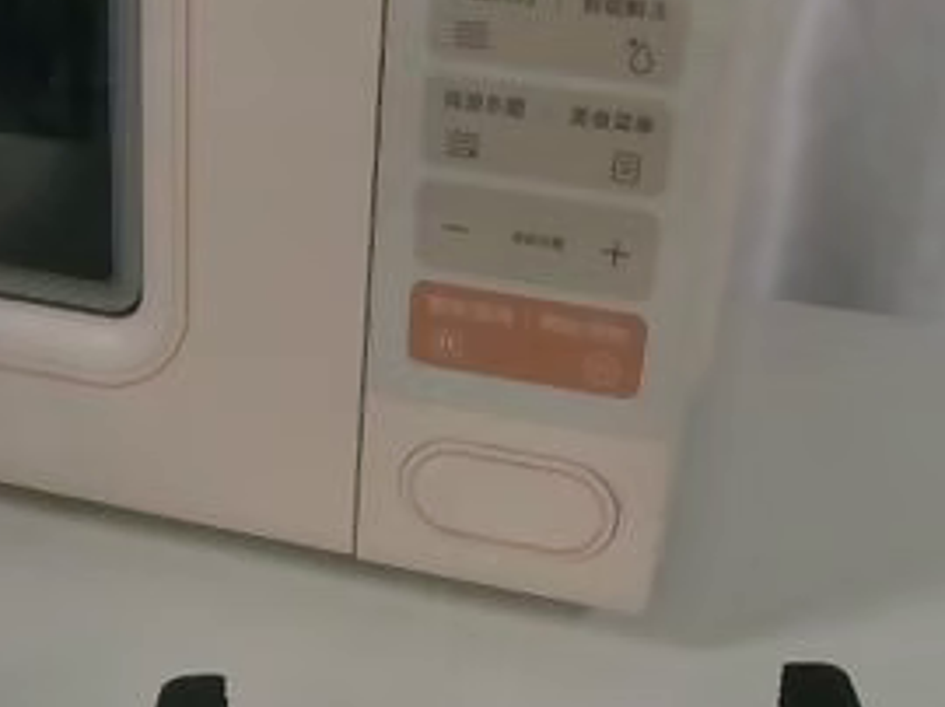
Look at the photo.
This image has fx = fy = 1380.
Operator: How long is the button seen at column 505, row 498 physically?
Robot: Around 2.2 inches
